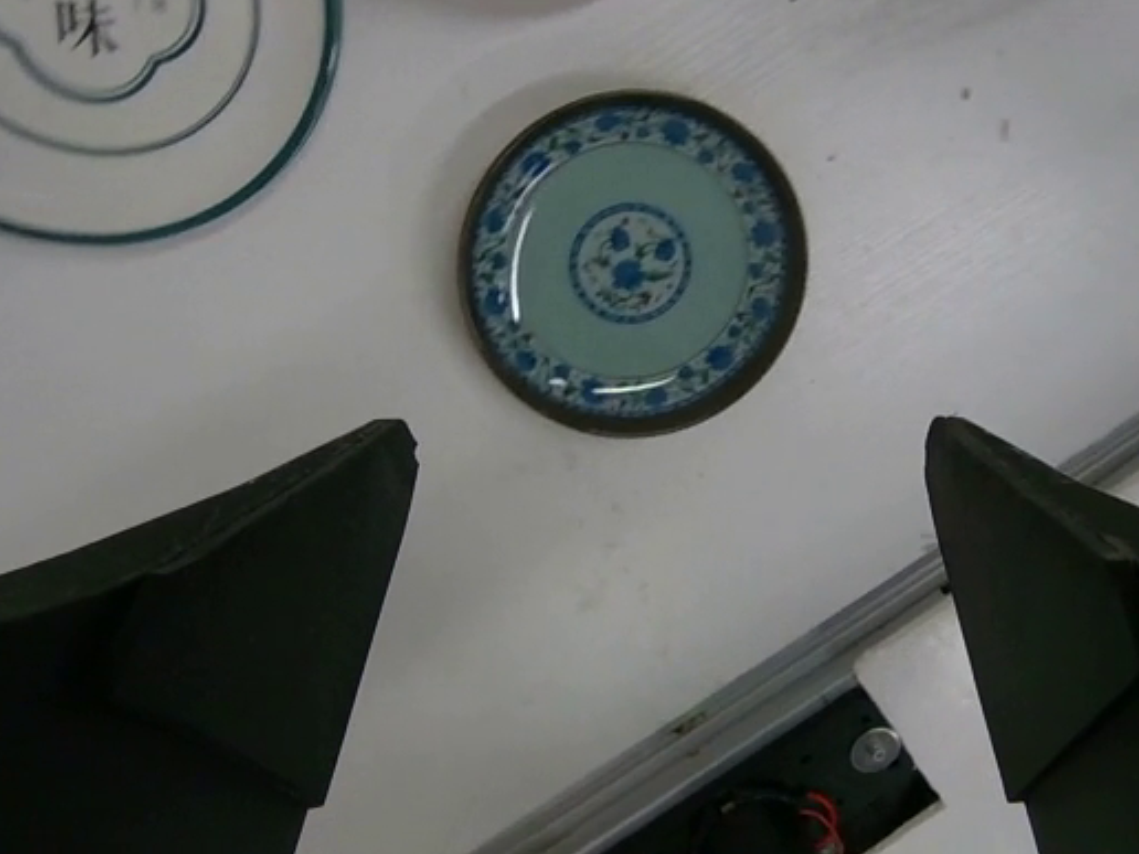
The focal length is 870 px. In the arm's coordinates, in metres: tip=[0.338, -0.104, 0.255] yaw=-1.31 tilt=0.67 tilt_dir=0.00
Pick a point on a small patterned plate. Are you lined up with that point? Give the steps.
Small patterned plate: pixel (634, 252)
Where the gripper would land if it went straight down: (576, 251)
Offset right in the image ≈ 0.025 m
Offset up in the image ≈ -0.002 m
Image right, in the arm's axes = (cos(yaw), sin(yaw)) = (cos(-1.31), sin(-1.31)) = (0.258, -0.966)
Image up, in the arm's axes = (-sin(yaw), cos(yaw)) = (0.966, 0.258)
Move = offset right × image right + offset up × image up = 0.025 × (0.258, -0.966) + (-0.002) × (0.966, 0.258) = (0.005, -0.025) m
Goal = tip + move = (0.338, -0.104) + (0.005, -0.025) = (0.343, -0.129) m
Length of the move = √(0.005² + (-0.025)²) = 0.025 m
Lined up (within 0.02 m)? 0.025 ≥ 0.02, so no
